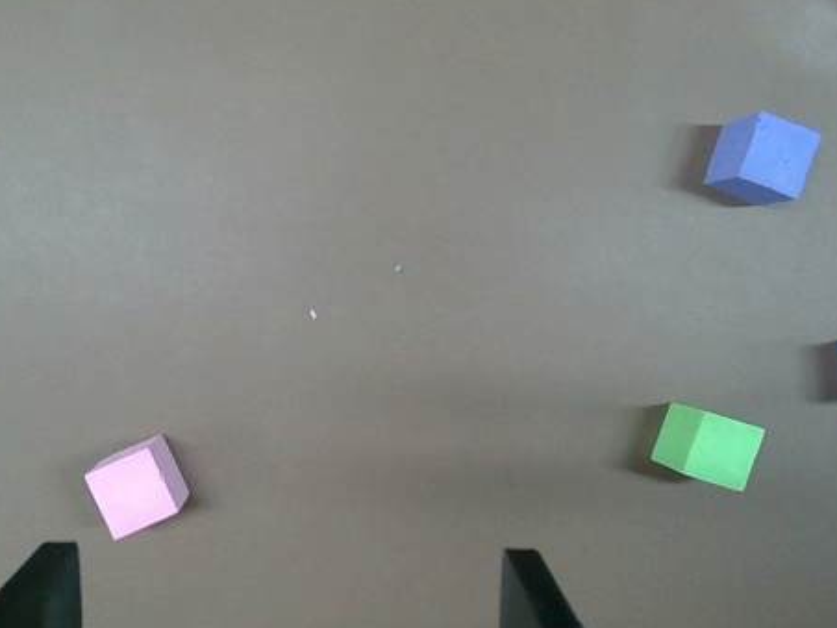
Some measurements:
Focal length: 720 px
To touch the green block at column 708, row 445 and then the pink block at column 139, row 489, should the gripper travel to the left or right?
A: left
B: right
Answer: A
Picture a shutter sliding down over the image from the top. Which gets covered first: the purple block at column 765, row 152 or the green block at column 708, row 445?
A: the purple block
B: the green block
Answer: A
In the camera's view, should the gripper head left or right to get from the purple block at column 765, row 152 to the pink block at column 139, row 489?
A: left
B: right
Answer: A
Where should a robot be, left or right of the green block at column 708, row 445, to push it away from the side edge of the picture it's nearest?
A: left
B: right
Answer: B
